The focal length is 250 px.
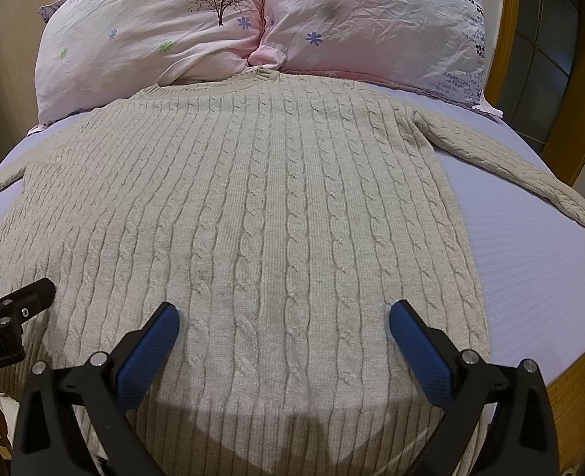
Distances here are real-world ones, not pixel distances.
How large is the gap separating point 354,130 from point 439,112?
0.22 m

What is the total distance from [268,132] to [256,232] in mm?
119

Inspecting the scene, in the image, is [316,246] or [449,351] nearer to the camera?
[449,351]

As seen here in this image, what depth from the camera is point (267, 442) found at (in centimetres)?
7.8

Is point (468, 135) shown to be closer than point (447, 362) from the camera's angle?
No

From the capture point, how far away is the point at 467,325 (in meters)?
0.10

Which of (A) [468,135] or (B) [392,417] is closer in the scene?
(B) [392,417]

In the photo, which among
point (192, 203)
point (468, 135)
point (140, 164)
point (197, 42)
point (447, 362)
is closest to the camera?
point (447, 362)

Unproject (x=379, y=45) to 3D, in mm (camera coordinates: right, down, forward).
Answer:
(138, -300, 295)

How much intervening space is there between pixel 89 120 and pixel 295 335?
420mm

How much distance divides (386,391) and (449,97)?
1.594 feet

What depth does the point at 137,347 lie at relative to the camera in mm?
70

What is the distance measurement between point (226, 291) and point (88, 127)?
0.35 meters

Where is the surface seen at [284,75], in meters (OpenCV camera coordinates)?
(-0.010, -0.239, 0.319)

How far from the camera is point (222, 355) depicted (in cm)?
10.0

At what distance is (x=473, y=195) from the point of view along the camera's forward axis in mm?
183

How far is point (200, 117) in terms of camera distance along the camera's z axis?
9.47 inches

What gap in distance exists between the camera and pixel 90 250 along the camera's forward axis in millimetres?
126

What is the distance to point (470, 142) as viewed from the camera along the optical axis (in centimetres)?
22.0

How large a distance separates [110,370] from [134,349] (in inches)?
0.54

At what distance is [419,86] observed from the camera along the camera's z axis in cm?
34.6

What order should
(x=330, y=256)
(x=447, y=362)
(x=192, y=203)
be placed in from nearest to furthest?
(x=447, y=362) < (x=330, y=256) < (x=192, y=203)

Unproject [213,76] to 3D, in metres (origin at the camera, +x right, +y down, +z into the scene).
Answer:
(-0.125, -0.259, 0.331)
